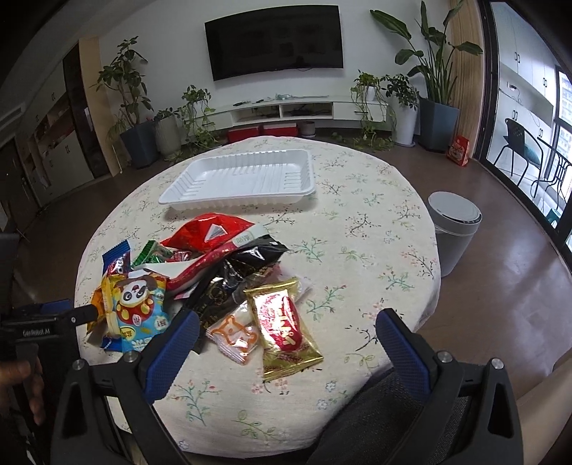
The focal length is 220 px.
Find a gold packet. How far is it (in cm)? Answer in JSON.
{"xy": [290, 349], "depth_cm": 16.0}
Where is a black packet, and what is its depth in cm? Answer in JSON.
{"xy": [217, 294], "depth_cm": 18.3}
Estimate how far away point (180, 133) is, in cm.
200.5
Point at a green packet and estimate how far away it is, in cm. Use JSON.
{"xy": [153, 252], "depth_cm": 25.6}
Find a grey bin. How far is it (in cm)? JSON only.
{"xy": [455, 217], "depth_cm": 54.4}
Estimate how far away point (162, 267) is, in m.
0.216
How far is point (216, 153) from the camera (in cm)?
57.9
